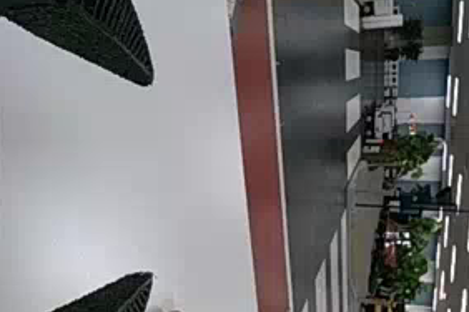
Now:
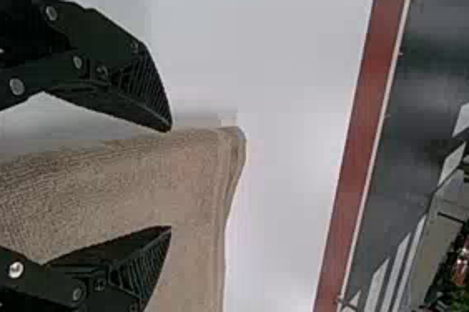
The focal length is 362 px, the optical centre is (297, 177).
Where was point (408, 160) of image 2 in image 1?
[314, 162]
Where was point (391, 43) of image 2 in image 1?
[266, 57]
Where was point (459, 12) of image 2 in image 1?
[319, 19]
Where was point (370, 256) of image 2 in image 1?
[306, 263]
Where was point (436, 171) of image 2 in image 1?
[343, 167]
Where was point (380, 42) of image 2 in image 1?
[255, 56]
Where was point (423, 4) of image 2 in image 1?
[285, 15]
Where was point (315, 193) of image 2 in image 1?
[220, 178]
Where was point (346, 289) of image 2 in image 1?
[294, 301]
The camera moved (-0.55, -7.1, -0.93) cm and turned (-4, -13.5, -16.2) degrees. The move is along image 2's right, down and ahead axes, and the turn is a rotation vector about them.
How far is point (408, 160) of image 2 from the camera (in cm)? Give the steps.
Same point in image 1: (314, 162)
Lens distortion: small
Corrected for the turn = (314, 162) rotated by (4, 13.5, 16.2) degrees = (409, 154)
Disparity in y = 154 − 160 = -6 px, too small to triangulate
Estimated depth ≈ 437.0 cm
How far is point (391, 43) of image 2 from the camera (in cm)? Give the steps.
Same point in image 1: (266, 57)
Lens distortion: small
Corrected for the turn = (266, 57) rotated by (4, 13.5, 16.2) degrees = (391, 34)
Disparity in y = 34 − 43 = -9 px, too small to triangulate
Estimated depth ≈ 285.9 cm
